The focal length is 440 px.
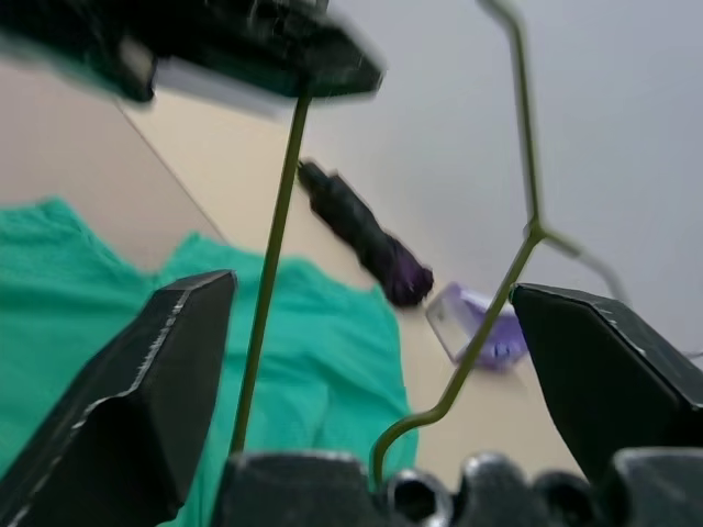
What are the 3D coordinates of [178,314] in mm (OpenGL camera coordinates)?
(-27, -9, -70)

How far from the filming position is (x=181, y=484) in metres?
0.07

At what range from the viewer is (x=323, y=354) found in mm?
382

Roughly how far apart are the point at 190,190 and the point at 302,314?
0.21 m

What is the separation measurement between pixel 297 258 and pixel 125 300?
7.45 inches

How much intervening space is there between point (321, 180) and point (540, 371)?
58.9cm

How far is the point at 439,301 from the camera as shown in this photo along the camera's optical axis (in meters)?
0.59

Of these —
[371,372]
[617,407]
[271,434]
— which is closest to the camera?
[617,407]

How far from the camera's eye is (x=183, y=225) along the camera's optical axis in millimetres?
445

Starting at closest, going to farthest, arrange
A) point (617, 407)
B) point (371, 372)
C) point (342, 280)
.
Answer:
point (617, 407) < point (371, 372) < point (342, 280)

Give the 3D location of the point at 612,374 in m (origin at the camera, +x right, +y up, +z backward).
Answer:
(0.043, -0.019, -0.069)

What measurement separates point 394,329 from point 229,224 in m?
0.22

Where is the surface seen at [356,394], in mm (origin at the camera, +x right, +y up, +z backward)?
(8, -119, -382)

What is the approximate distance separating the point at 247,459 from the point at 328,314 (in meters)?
0.39

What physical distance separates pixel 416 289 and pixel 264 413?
312 millimetres

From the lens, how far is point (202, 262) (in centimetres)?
39.4

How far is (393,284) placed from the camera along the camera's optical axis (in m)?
0.57

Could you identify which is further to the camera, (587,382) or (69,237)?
(69,237)

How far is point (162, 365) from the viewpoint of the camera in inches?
2.44

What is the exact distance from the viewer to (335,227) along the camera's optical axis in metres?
0.63

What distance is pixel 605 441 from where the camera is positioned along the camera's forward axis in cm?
7.1

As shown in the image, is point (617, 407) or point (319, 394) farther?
point (319, 394)

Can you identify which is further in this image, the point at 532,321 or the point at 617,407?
the point at 532,321
